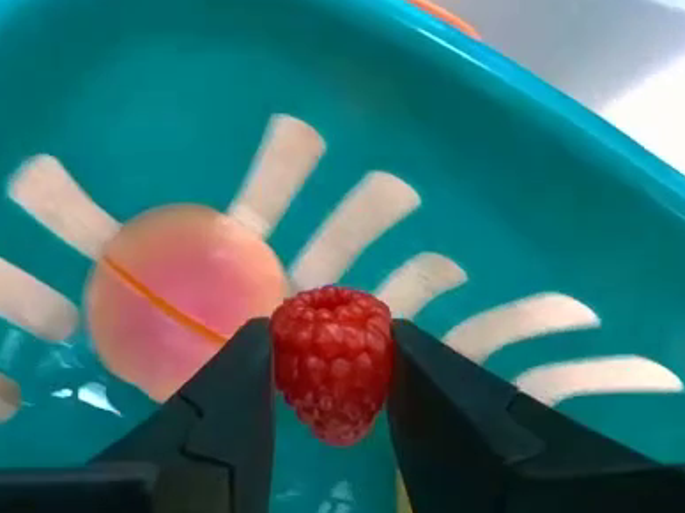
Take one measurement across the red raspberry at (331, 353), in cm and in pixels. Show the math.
Actual size ≈ 2.9 cm
Endpoints: (331, 285), (331, 444)
Size in pixels = 444 − 285 = 159 px
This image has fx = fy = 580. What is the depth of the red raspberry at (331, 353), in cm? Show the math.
Depth = focal length × actual size / size in pixels = 580 × 2.9 / 159 = 10.6 cm
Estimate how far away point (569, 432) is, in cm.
6.4
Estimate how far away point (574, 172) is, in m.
0.123
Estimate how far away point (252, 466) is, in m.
0.075
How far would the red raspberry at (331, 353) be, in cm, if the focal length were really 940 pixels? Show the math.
Depth = focal length × actual size / size in pixels = 940 × 2.9 / 159 = 17.1 cm
